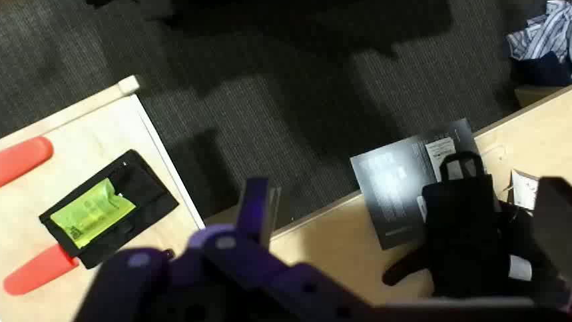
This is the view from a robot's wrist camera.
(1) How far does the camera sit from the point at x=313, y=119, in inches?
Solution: 55
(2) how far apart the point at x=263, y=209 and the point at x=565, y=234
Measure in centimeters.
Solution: 9
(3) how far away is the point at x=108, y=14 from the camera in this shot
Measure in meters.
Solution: 1.36
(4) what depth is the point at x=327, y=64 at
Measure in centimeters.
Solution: 137
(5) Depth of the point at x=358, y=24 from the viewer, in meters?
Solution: 1.34
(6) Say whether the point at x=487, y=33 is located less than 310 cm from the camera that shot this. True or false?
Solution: True
